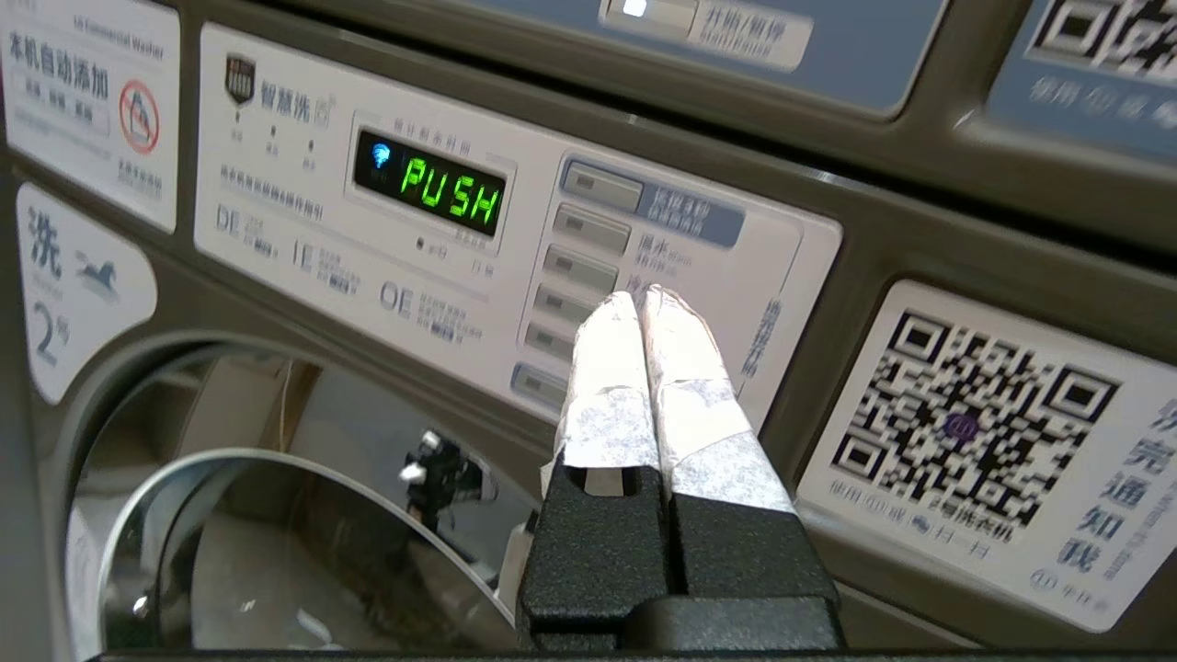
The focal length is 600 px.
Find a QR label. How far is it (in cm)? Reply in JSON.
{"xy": [966, 432], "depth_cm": 19.2}
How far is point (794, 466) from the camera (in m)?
0.213
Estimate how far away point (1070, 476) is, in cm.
18.5
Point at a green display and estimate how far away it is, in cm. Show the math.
Position in the image: (451, 192)
Endpoints: (418, 208), (436, 155)
Span in pixels = sqrt((436 - 418)^2 + (208 - 155)^2) = 56 px
Actual span ≈ 2.2 cm
Distance = focal length * actual span / span in pixels = 600 * 2.2 / 56 = 23.6 cm
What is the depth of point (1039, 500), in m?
0.189
